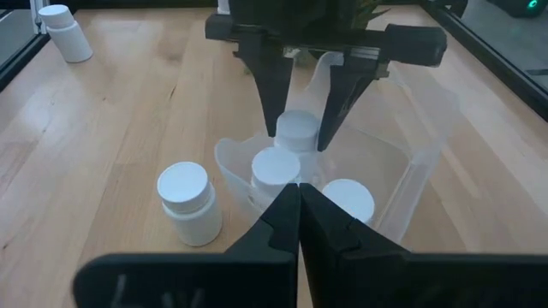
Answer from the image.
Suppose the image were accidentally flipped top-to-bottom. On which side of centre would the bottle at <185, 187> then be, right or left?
left
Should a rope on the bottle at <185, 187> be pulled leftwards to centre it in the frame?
no
